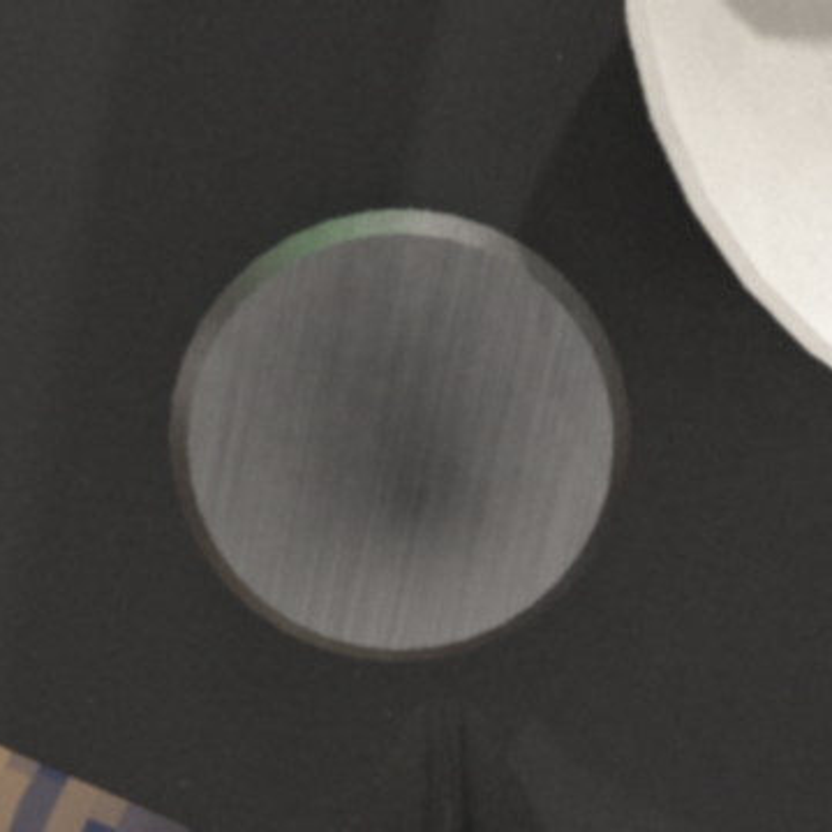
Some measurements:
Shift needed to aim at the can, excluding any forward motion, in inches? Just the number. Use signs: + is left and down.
[+0.3, -1.4]

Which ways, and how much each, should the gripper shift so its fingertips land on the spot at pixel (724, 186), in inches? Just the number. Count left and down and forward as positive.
[-2.0, -3.1, +1.8]

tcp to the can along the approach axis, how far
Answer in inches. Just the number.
1.6

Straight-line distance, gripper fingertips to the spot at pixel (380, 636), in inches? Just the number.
1.7

